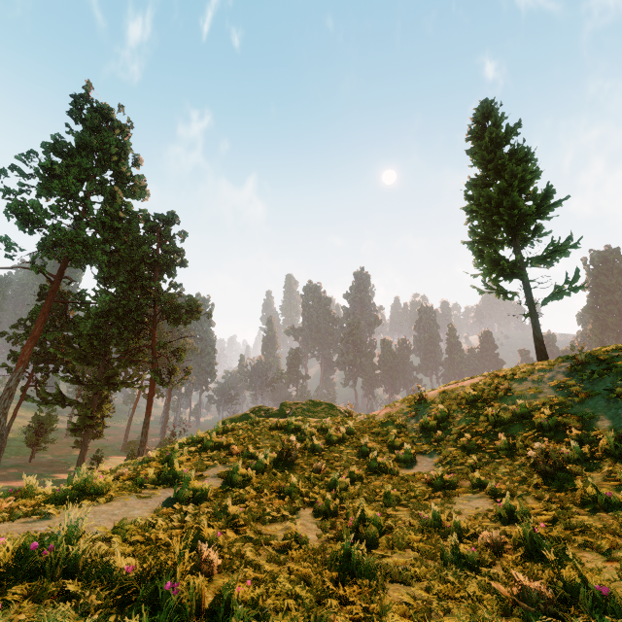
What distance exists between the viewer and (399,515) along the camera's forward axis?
19.7 ft

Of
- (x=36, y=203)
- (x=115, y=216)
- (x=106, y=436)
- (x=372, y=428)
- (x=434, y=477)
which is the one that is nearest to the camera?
(x=434, y=477)

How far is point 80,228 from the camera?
108ft

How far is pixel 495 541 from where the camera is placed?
179 inches

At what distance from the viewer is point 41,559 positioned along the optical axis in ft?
8.91

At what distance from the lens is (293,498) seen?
21.4ft

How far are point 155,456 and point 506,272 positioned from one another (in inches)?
678

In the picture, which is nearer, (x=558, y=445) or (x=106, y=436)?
(x=558, y=445)

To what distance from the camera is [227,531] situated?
4527 millimetres

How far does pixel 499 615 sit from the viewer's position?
9.69ft

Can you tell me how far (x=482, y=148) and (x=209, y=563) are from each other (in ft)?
72.7

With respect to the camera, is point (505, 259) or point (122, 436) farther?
point (122, 436)

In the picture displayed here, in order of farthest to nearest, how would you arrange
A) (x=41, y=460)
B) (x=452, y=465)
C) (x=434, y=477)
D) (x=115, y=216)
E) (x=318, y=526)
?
(x=41, y=460)
(x=115, y=216)
(x=452, y=465)
(x=434, y=477)
(x=318, y=526)

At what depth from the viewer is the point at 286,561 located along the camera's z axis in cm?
386

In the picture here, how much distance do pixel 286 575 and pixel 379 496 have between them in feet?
14.3

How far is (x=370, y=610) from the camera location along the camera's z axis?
300cm

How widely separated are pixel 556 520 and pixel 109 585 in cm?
649

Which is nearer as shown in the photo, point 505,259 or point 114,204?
point 505,259

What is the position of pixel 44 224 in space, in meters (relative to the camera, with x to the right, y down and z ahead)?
(-24.92, -8.03, 29.05)

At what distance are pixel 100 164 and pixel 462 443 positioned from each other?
142ft

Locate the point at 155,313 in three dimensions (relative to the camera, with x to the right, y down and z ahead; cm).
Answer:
(-1674, 26, 3338)

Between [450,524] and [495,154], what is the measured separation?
66.9 ft

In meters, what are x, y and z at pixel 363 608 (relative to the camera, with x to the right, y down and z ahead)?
(0.52, 2.90, 3.03)
